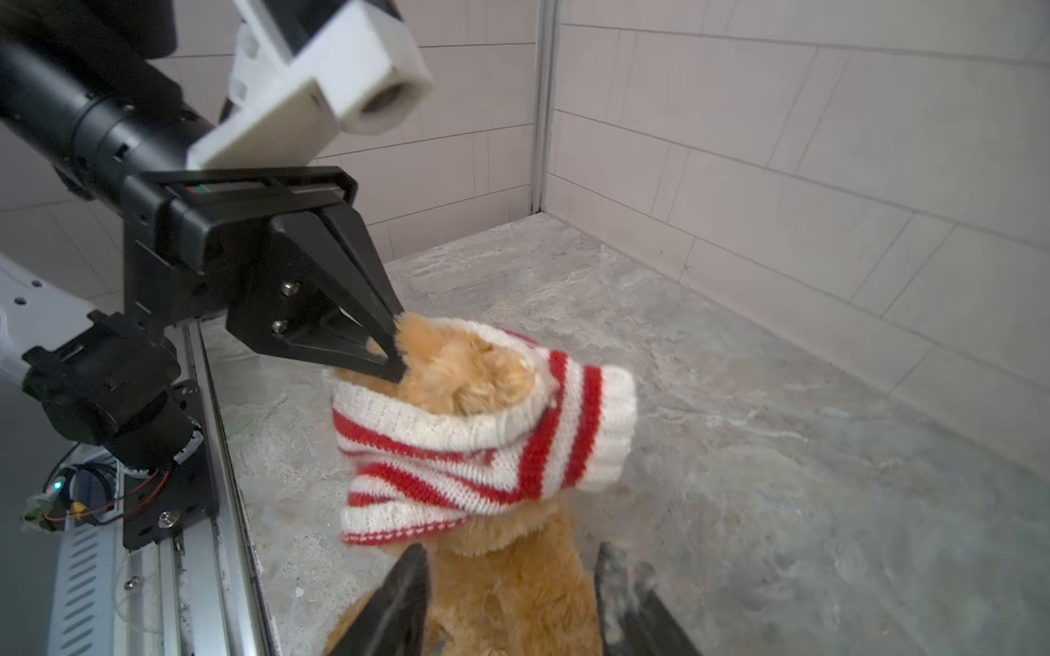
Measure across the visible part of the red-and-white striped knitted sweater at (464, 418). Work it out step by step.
Real size ≈ 12.7 cm
Edges: (339, 447), (633, 381)
Apparent size = √((633 - 339)² + (447 - 381)²) = 301 px
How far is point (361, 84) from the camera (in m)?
0.114
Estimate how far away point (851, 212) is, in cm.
48.1
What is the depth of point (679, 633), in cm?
6.4
